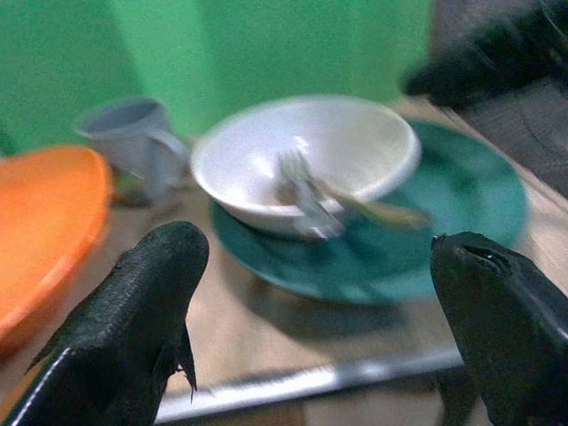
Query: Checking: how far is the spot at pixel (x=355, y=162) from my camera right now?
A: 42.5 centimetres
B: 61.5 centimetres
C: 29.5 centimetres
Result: C
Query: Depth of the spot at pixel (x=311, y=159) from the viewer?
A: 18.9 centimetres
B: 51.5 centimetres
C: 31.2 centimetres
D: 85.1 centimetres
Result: C
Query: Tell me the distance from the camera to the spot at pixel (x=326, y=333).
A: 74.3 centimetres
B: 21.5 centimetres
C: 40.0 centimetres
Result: B
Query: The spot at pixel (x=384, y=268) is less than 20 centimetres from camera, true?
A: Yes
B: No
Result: B
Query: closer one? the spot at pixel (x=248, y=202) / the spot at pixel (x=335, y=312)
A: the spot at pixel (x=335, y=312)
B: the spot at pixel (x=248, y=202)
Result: A
